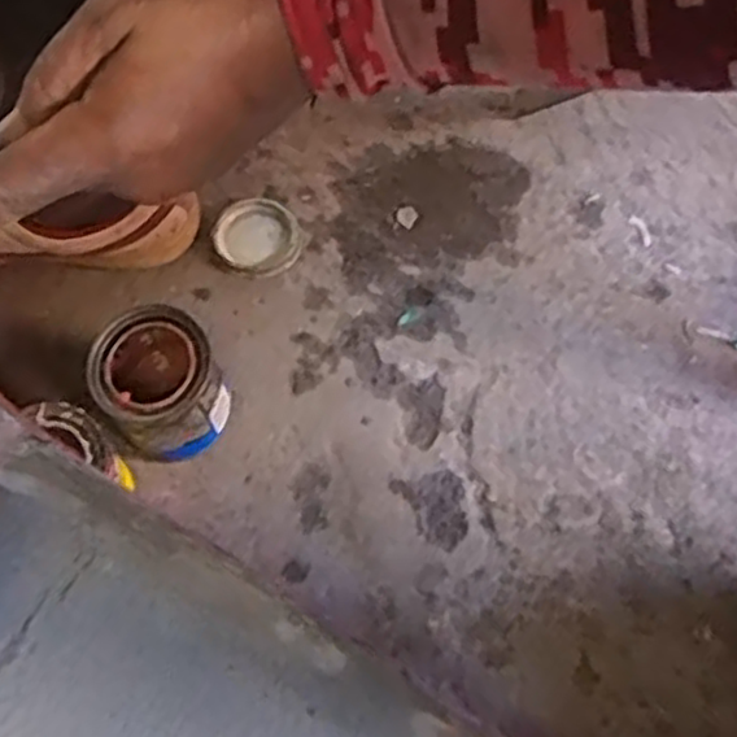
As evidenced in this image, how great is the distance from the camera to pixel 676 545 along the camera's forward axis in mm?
553

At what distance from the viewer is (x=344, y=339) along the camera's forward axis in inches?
23.41

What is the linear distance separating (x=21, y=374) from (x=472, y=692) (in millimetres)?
332

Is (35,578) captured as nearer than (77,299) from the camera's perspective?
Yes

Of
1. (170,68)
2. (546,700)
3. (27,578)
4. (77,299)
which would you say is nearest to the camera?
(170,68)

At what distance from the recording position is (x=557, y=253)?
627 mm

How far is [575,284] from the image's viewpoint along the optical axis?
616 millimetres

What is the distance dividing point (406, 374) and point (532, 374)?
0.258ft

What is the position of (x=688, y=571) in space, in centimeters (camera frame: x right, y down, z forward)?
(17.4, 10.7, 54.8)

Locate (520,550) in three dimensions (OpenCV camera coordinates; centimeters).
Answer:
(8.4, 10.0, 55.0)

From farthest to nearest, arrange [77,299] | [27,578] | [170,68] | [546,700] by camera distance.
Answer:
[77,299], [546,700], [27,578], [170,68]

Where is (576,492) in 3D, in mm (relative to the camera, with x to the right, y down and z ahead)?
(119, 68, 561)

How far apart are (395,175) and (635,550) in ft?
0.95

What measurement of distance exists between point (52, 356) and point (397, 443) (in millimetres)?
237

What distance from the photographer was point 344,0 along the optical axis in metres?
0.26

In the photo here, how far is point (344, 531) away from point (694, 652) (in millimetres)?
194

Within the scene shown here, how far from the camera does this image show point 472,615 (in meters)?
0.54

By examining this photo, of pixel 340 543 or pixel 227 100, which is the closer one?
pixel 227 100

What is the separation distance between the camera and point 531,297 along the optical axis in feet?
2.00

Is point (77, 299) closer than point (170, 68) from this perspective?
No

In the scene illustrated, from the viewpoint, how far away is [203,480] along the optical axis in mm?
556

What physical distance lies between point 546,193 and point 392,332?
0.16 m

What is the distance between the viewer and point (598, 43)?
0.25 meters
